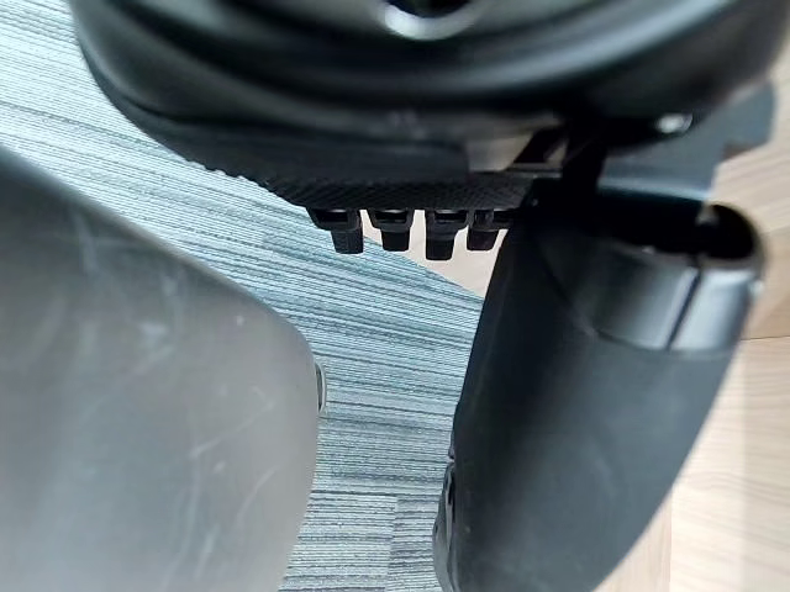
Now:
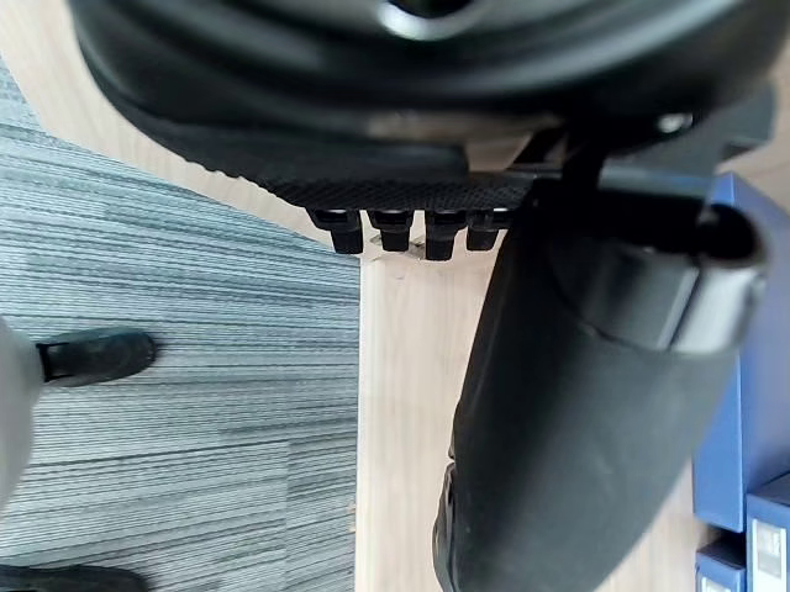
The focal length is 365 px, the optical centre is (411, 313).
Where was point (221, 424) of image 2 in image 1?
[335, 466]
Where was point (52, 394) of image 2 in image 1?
hidden
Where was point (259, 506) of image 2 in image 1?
[360, 567]
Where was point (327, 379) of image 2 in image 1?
[443, 431]
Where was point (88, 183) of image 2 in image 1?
[252, 210]
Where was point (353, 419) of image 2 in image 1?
hidden
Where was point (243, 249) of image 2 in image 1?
[377, 285]
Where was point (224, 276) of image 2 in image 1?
[356, 310]
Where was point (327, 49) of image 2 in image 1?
on the gripper
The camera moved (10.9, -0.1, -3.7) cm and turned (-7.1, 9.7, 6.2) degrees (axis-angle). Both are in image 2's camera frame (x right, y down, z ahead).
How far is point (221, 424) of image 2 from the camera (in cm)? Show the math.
Match in image 1: (335, 466)
Lens distortion: small
With the camera's turn undone = (335, 466) rotated by (7.1, -9.7, -6.2) degrees = (288, 431)
Disparity in x = 288 - 221 = 67 px
Pixels from centre = 288 - 411 = -123 px
Depth = (focal length × move right - pixels from centre × move ahead) / disparity = (365 × 10.9 - (-123) × (-3.7)) / 67 = (3978.5 - 455.1) / 67 = 3523.4 / 67 = 52.6 cm
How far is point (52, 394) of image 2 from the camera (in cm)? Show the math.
Match in image 1: hidden, so can't triangulate
Estimated depth ≈ 44.4 cm
